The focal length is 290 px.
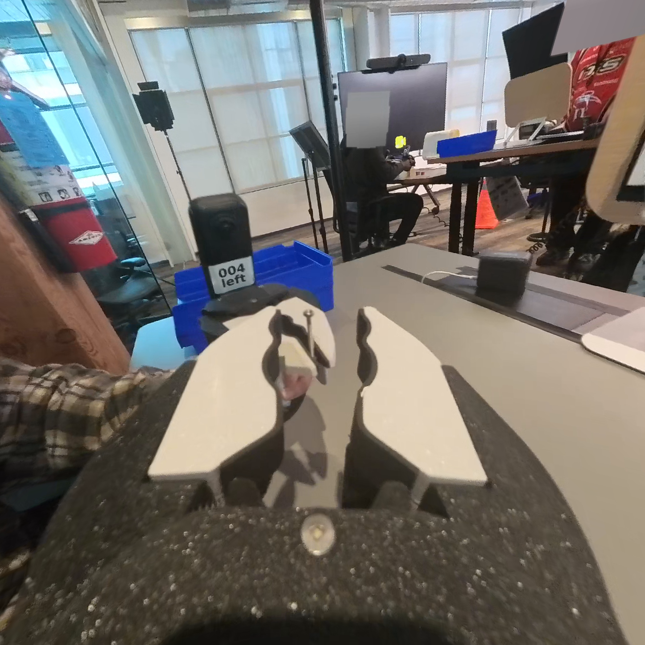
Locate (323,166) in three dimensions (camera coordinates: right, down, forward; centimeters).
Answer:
(0.4, -103.5, 197.7)

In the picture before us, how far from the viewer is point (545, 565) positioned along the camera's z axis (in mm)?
48

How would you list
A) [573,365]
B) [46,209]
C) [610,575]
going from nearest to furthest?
1. [610,575]
2. [573,365]
3. [46,209]

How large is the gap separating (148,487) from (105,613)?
0.021m

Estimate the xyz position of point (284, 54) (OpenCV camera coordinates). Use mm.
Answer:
(-568, -3864, 4354)

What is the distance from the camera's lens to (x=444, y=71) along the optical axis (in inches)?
160.46

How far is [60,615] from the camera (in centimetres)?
4.0

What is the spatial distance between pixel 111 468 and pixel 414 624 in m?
0.062

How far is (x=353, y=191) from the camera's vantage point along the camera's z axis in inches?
93.47

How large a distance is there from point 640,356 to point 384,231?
2.505 meters

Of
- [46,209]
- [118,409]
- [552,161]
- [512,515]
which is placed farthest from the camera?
[552,161]

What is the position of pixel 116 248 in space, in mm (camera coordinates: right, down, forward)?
(-1902, -673, 2691)

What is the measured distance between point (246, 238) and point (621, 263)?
2.069 m

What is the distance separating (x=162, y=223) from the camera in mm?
4242

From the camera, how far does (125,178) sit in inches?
152.01

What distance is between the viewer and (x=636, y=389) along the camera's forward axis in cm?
30.3

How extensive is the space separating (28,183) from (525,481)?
80.9 cm

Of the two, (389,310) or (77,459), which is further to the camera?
(389,310)

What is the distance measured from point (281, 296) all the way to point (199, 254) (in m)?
0.076

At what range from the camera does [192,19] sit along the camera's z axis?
3756mm

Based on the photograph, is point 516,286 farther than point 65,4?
No

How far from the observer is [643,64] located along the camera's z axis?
297 mm
